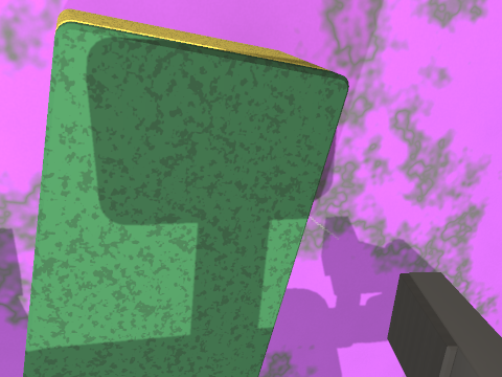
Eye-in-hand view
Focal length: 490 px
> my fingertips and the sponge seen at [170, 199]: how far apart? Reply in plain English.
It measures 2.9 cm.
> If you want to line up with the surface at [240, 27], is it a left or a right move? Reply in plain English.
Looks like right.
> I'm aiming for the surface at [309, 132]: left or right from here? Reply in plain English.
Should be right.
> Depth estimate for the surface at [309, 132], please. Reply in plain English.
Somewhere near 11.3 cm.
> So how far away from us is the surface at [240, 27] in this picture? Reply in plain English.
Close to 13.9 cm.
